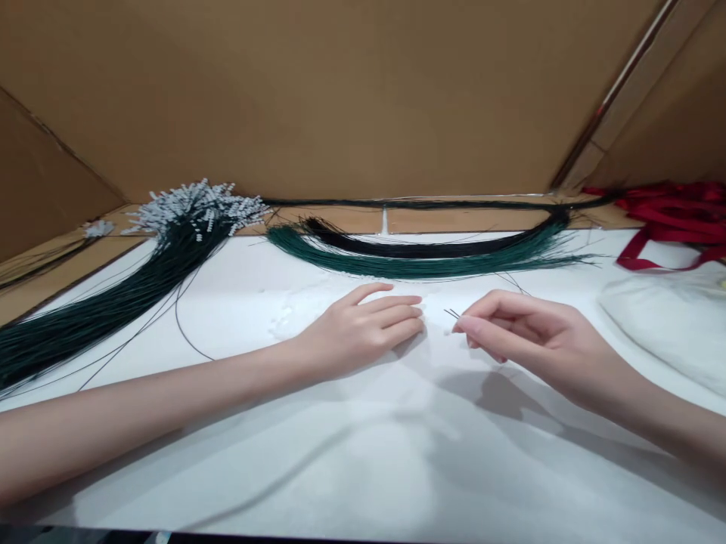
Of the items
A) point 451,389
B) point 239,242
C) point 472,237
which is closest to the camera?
point 451,389

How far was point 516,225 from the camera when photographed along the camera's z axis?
389mm

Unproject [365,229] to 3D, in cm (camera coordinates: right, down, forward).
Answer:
(0.6, -9.8, 42.0)

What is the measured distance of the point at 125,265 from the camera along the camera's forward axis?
1.237 ft

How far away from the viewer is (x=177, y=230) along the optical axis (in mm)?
406

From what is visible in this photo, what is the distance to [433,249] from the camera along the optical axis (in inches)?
14.03

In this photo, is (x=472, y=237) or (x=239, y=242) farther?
(x=239, y=242)

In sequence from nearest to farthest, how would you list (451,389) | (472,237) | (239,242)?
(451,389) → (472,237) → (239,242)

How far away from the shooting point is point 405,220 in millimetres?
436

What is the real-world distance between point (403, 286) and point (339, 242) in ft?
0.515

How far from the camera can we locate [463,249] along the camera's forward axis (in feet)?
1.148

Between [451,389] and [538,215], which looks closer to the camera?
[451,389]

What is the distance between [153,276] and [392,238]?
338 mm

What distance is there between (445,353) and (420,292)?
3.82 inches

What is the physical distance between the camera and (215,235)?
0.425 metres

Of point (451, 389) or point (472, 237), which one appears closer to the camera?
point (451, 389)

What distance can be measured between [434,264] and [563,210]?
29.2 centimetres

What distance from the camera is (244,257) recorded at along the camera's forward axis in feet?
1.262

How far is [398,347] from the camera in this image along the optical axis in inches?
9.19

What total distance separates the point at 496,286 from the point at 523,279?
0.127 ft

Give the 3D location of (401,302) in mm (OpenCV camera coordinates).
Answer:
(36, 39, 221)

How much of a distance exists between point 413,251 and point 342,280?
0.123m

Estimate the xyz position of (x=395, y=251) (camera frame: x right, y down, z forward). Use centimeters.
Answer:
(5.0, -4.2, 35.8)
